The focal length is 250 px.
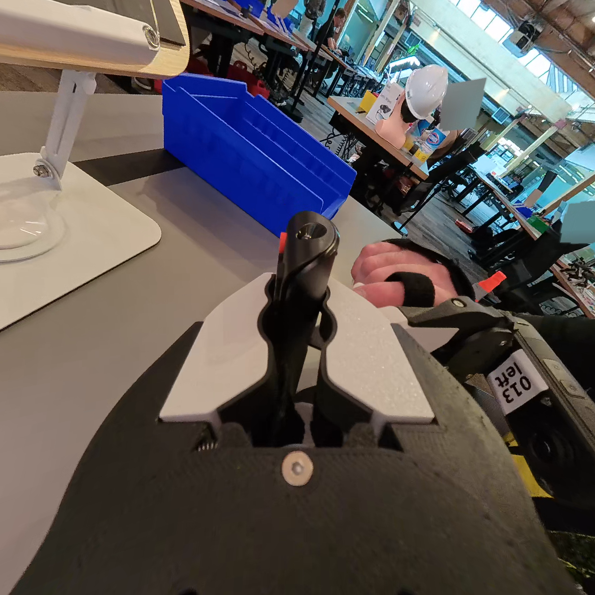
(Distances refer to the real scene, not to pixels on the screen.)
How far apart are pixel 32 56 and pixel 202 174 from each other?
274mm

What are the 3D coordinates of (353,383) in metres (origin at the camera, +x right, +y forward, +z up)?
(0.016, 0.070, -0.024)

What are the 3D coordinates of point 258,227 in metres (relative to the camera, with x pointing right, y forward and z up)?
(-0.064, 0.408, 0.114)

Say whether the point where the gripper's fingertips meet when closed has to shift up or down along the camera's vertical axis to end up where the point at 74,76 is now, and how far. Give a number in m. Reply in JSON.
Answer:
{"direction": "up", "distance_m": 0.156}

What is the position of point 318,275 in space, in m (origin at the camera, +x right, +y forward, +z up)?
(0.008, 0.094, 0.008)

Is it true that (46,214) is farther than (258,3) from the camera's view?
No

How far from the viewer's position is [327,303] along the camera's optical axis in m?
0.102

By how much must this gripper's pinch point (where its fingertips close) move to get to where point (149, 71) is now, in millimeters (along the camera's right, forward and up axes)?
(-118, 56, 170)

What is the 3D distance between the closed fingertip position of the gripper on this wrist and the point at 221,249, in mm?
230

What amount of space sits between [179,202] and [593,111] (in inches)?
312.31

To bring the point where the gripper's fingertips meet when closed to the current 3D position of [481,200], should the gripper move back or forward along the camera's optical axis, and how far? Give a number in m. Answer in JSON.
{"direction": "forward", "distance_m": 4.818}

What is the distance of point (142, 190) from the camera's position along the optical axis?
0.333m

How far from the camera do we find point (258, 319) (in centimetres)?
9.3

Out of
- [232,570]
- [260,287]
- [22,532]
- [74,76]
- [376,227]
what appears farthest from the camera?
[376,227]

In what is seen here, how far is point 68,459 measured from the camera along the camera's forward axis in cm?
16.3

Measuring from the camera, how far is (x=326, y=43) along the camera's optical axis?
4.294 metres

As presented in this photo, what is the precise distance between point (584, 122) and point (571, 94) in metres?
0.603

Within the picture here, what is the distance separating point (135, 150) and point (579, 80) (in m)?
8.090

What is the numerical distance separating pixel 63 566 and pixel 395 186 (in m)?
2.421

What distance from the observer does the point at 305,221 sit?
0.099m

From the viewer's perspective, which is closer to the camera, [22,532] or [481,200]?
[22,532]

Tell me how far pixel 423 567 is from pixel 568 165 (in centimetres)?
781.2

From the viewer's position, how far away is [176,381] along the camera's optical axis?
0.232 feet

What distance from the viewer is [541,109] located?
16.357 feet

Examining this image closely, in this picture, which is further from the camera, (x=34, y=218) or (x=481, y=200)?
(x=481, y=200)

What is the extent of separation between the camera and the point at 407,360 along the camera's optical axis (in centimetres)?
7.7

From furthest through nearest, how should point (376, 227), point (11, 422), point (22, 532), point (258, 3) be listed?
1. point (258, 3)
2. point (376, 227)
3. point (11, 422)
4. point (22, 532)
